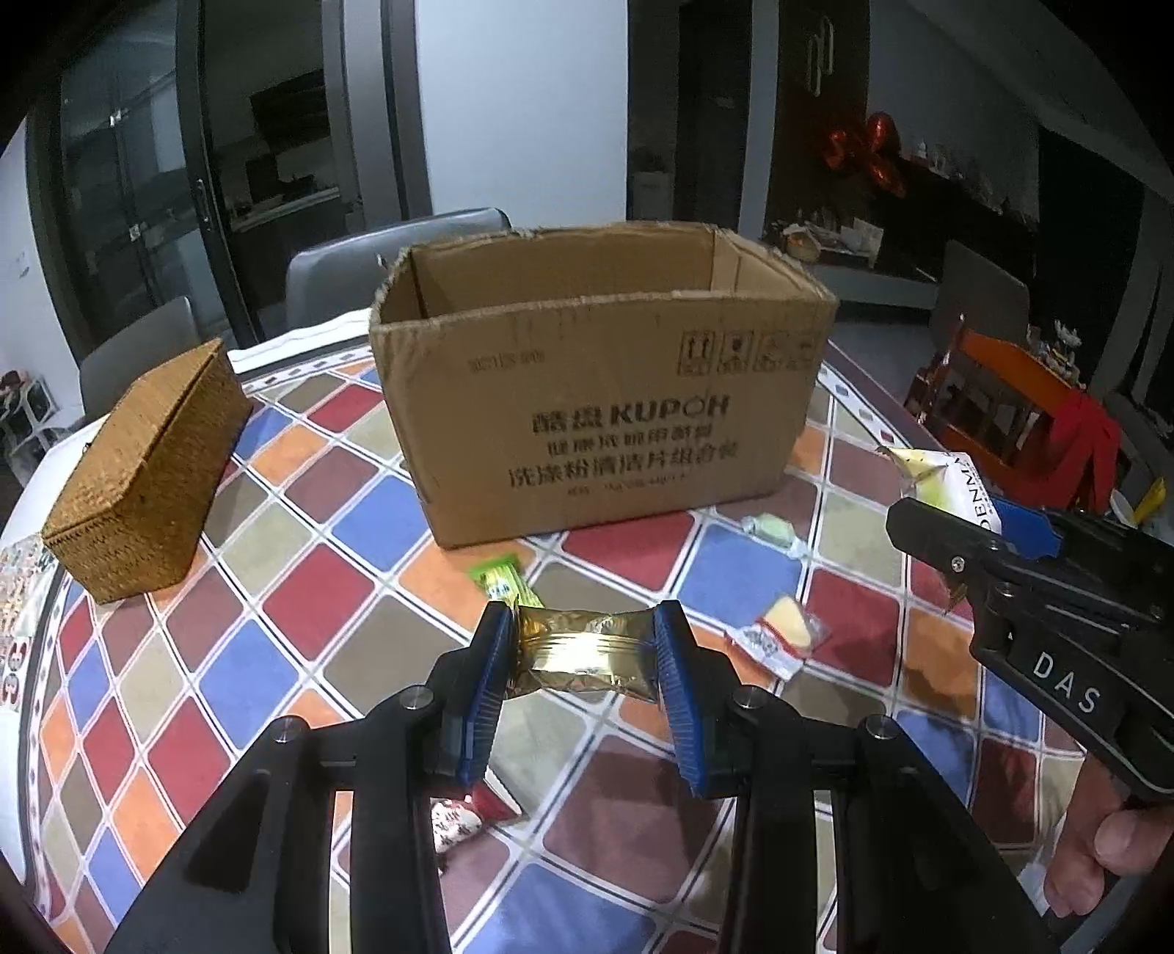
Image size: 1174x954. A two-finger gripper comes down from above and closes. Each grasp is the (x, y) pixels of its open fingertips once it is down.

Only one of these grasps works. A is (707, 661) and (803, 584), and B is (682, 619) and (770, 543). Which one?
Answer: A

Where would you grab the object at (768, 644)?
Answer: [[777, 711], [784, 581]]

